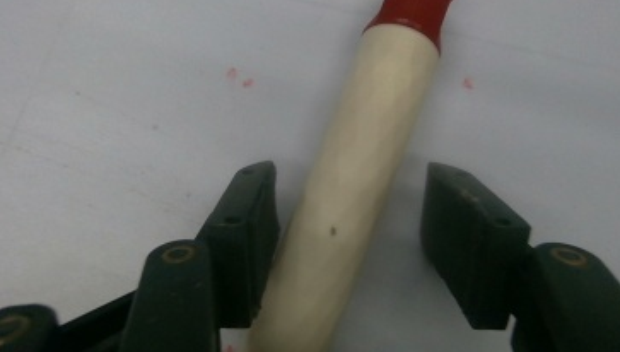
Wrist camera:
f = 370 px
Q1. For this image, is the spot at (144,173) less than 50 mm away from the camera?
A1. no

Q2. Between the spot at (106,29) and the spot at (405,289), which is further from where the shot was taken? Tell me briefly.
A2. Farther: the spot at (106,29)

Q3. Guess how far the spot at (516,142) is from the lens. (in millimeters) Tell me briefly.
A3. Looks like 117 mm.

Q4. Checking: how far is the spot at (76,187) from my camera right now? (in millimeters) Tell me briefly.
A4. 115 mm or so.

